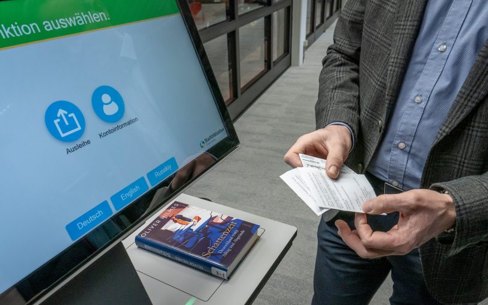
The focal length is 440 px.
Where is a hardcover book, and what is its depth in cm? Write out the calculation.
Position in the image: (199, 238)
Opposite edges: (139, 233), (250, 246)
Apparent span = √((250 - 139)² + (246 - 233)²) = 112 px
Physical span ≈ 18.0 cm
Distance = focal length × physical span / apparent span = 440 × 18.0 / 112 = 70.7 cm
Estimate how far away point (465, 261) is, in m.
0.781
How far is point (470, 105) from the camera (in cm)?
68.2
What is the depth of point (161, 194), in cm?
58.4
